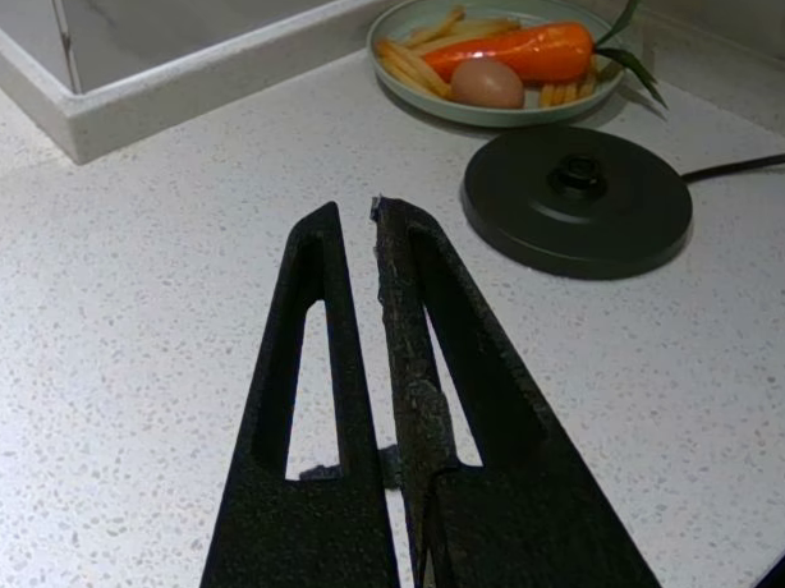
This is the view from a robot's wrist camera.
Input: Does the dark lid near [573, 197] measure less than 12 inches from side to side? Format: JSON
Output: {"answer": true}
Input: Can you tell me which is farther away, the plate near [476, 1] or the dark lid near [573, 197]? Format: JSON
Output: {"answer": "plate"}
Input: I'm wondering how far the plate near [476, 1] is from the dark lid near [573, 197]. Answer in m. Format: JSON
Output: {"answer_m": 0.261}
